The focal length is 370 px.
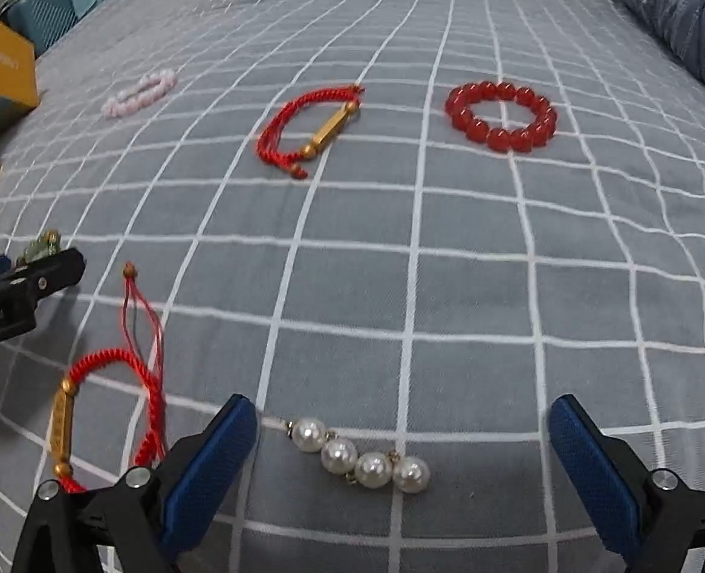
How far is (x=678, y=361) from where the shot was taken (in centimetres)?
11.0

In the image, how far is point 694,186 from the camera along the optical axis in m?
0.16

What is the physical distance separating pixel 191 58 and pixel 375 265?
13.19 inches

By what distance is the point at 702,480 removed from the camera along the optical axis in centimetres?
8.1

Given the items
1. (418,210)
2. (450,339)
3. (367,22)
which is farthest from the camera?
(367,22)

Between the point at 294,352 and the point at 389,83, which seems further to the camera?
the point at 389,83

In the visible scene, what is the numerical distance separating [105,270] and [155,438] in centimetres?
9.4

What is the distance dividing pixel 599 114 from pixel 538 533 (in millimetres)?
262

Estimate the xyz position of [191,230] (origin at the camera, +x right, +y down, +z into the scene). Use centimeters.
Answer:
(-7.7, -2.6, 16.6)

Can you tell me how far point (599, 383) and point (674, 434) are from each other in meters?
0.04

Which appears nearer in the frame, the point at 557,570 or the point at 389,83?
the point at 557,570

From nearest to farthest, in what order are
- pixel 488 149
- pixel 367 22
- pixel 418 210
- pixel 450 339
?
pixel 450 339, pixel 418 210, pixel 488 149, pixel 367 22

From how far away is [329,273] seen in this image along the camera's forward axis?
147 mm

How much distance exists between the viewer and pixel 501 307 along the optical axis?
0.13 m

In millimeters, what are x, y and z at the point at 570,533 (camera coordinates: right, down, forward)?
(66, 80, 84)

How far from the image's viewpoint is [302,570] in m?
0.09

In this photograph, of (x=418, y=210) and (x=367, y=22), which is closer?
(x=418, y=210)

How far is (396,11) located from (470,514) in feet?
1.60

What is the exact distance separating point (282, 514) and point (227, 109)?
9.28 inches

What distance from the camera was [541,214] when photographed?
0.16 m

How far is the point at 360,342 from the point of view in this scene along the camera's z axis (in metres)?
0.13

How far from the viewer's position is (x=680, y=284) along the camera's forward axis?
0.13m

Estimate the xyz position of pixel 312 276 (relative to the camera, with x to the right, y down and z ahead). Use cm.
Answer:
(-1.6, -0.4, 14.7)
